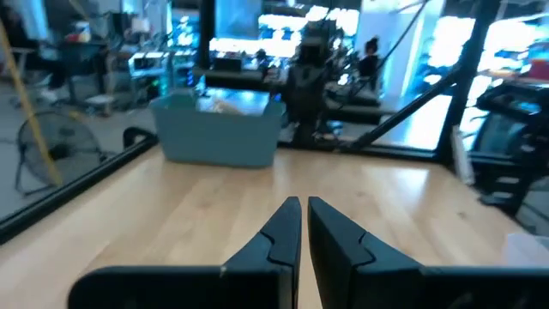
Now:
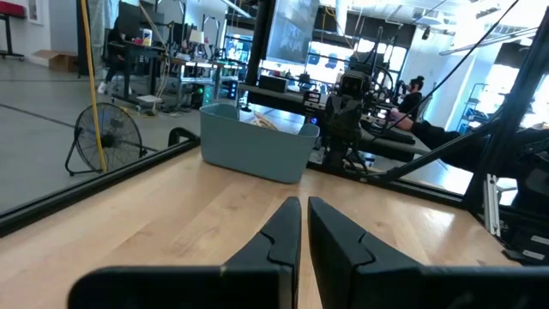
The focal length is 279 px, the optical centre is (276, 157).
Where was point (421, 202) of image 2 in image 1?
[395, 163]
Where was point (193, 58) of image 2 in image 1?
[140, 49]
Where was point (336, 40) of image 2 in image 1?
[287, 12]
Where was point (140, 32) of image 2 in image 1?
[72, 27]
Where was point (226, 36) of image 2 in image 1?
[172, 20]
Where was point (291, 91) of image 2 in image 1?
[248, 70]
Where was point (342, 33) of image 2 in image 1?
[293, 3]
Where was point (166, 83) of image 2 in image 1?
[116, 80]
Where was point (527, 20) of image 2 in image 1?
out of view
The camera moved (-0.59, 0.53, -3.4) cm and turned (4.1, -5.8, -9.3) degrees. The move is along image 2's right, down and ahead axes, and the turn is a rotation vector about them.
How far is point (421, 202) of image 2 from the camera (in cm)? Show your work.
Same point in image 1: (395, 163)
Lens distortion: small
With the camera's turn undone = (395, 163) rotated by (-4.1, 5.8, 9.3) degrees = (426, 206)
Parallax in x = 426 - 421 = 5 px, too small to triangulate
Depth ≈ 69.9 cm
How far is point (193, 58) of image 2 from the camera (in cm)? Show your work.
Same point in image 1: (140, 49)
Lens distortion: small
With the camera's turn undone = (140, 49) rotated by (-4.1, 5.8, 9.3) degrees = (192, 58)
Parallax in x = 192 - 193 = -1 px, too small to triangulate
Depth ≈ 473.5 cm
